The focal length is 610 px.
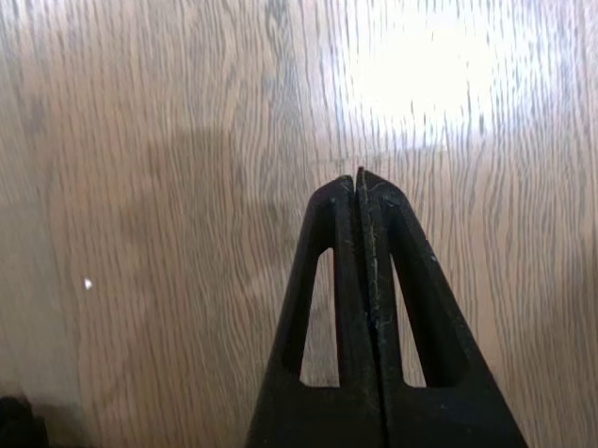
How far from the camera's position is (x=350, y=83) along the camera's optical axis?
0.541m

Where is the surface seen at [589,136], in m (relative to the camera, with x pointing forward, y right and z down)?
(0.544, 0.263, -0.080)

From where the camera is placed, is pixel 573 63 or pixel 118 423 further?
pixel 118 423

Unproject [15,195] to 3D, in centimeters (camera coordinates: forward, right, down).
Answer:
(56.8, -26.5, -2.8)

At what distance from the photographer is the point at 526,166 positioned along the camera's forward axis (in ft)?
1.801

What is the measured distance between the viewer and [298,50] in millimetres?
537

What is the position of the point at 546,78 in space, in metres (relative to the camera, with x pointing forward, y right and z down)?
(0.536, 0.220, -0.131)

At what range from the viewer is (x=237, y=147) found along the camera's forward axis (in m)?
0.553

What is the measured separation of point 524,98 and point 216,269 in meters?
0.322

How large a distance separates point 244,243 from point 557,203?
0.292 m

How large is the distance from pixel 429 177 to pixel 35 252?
0.376m

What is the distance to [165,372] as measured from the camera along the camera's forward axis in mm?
593

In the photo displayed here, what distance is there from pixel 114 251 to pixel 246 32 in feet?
0.775

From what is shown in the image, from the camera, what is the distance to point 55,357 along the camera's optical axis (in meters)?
0.594

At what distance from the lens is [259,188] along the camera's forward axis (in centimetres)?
55.9

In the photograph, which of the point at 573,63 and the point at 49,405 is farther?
the point at 49,405

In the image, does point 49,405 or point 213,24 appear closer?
point 213,24

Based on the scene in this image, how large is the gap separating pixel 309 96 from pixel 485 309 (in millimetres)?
259

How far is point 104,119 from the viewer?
0.553m

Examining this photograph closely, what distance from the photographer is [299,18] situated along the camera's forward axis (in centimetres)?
53.2
